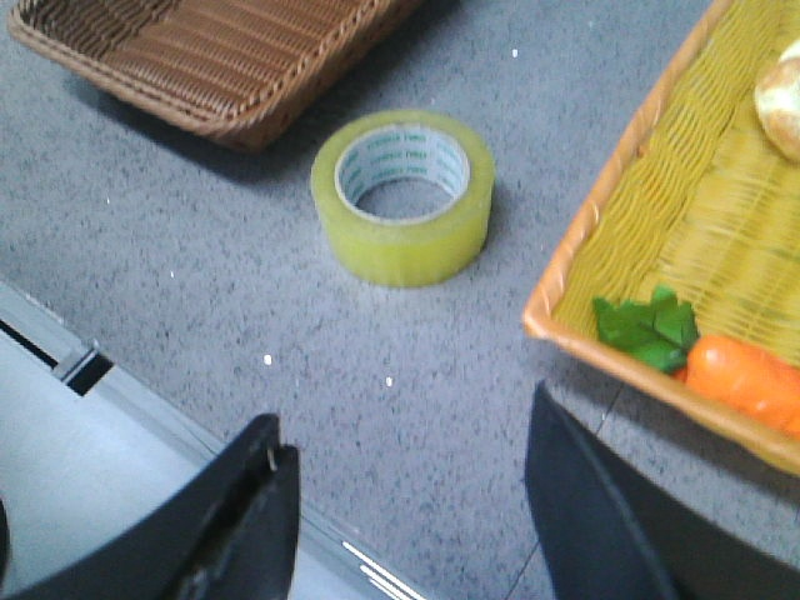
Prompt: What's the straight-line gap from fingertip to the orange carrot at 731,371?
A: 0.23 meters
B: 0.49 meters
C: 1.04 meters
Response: A

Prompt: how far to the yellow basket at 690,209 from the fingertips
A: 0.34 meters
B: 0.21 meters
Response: A

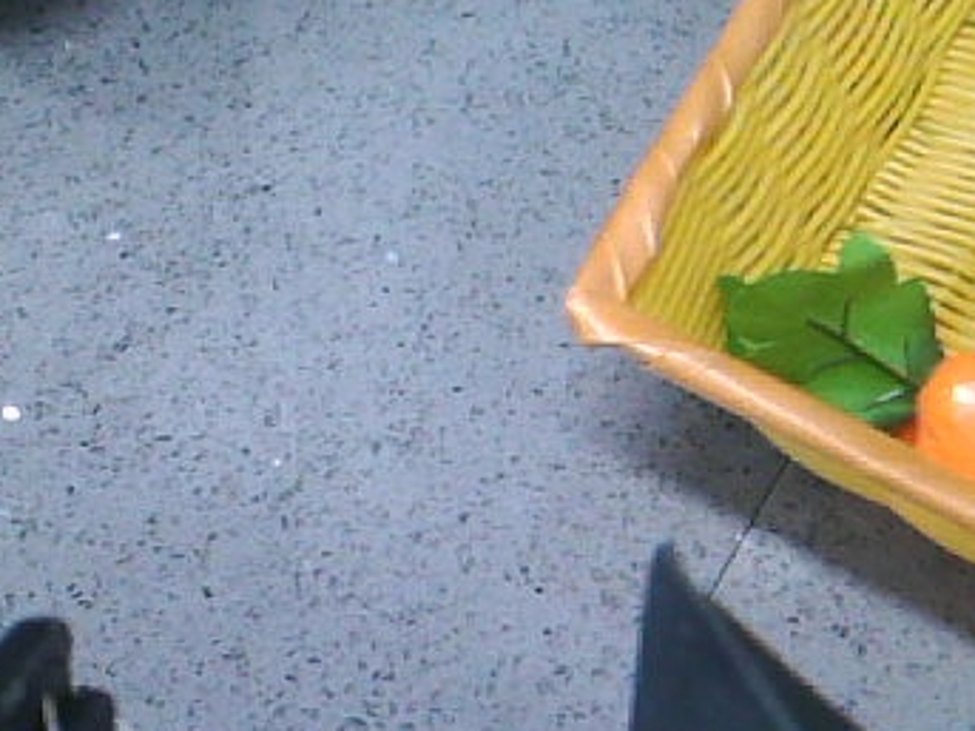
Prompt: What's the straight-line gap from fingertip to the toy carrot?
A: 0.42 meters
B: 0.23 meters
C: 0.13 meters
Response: B

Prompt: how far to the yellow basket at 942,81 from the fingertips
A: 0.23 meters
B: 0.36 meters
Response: B

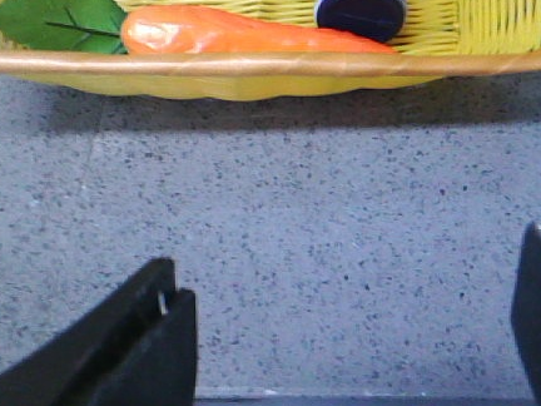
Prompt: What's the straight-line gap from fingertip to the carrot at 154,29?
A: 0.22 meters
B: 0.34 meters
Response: A

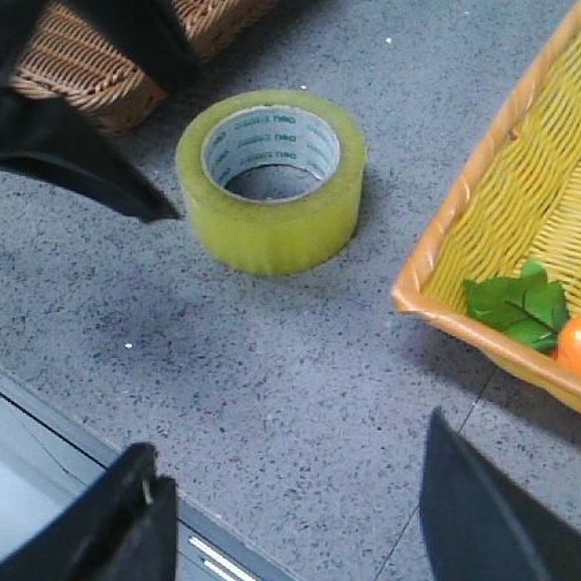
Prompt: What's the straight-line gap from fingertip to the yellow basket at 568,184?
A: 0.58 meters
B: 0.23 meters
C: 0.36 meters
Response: C

